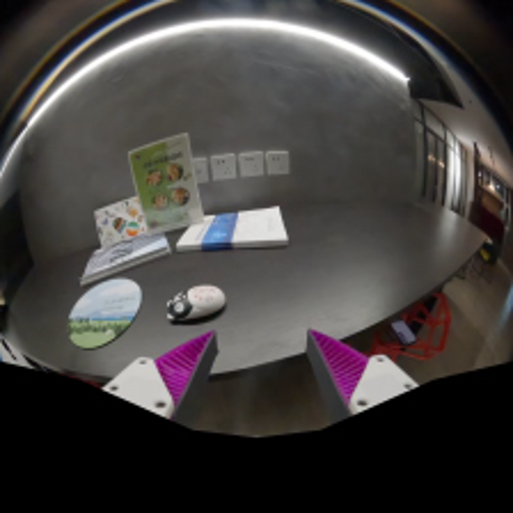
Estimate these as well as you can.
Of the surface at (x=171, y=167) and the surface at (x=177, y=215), the surface at (x=177, y=215) is lower.
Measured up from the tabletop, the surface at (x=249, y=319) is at 0.0 inches.
